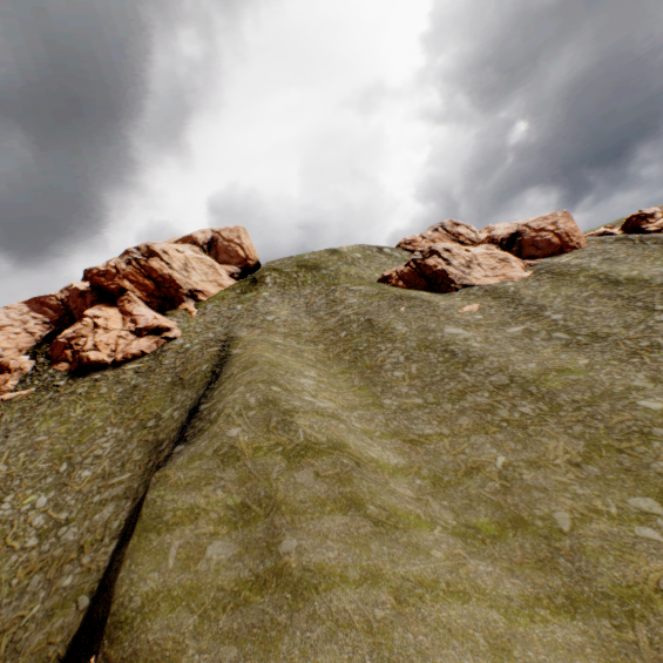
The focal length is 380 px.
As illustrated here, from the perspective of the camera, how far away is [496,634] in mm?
10879

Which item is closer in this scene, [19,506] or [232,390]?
[232,390]

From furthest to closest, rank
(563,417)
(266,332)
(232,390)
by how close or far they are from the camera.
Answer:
(266,332)
(232,390)
(563,417)

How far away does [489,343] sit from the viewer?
29686 mm

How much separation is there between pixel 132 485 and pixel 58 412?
18.5 m

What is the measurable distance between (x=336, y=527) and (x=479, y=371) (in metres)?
16.2

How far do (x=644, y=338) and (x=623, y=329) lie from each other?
5.92 ft

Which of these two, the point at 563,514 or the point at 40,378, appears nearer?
the point at 563,514

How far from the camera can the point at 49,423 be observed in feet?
118

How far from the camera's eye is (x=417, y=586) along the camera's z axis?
12.2 m

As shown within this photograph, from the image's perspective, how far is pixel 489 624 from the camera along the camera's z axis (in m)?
11.2

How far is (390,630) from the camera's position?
34.9 ft

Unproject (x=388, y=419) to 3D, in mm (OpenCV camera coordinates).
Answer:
(3579, 5502, 23090)

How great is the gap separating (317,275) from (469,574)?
4777 cm

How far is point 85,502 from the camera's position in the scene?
25.8m

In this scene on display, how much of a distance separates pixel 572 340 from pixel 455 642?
2391cm

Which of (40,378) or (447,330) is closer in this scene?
(447,330)

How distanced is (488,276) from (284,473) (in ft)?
121

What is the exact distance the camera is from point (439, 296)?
43509 millimetres

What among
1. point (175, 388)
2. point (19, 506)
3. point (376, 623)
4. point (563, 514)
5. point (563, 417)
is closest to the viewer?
point (376, 623)

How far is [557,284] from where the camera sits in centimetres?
3682

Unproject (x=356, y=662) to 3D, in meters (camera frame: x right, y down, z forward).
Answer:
(0.67, 8.99, 9.93)

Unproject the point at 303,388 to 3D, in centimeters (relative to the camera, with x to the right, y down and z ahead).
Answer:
(-189, 394, 2537)
